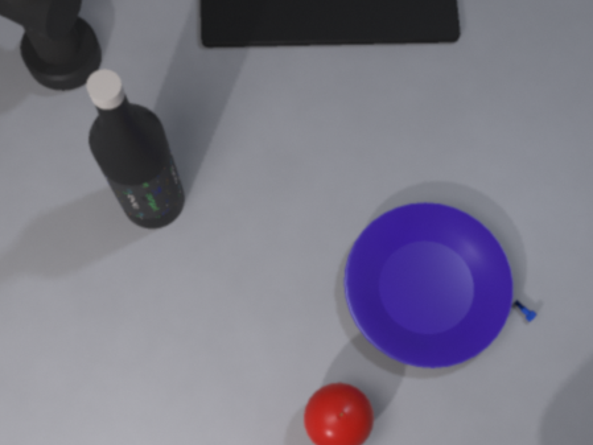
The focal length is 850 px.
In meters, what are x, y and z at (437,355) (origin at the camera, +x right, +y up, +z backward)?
(0.165, -0.155, -0.982)

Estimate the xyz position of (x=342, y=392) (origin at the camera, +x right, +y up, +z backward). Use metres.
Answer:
(0.050, -0.185, -0.919)

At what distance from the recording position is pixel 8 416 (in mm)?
970

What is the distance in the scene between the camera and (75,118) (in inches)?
42.63

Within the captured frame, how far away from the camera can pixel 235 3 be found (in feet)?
3.685

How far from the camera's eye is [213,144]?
107.6 centimetres

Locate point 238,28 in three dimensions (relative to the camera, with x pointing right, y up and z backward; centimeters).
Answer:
(-7.4, 24.7, -111.2)

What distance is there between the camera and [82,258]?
3.372 ft

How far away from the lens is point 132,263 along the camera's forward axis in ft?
3.370

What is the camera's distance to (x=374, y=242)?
102.5 cm

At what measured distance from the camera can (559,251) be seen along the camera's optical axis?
104.1 cm

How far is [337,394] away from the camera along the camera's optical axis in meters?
0.917
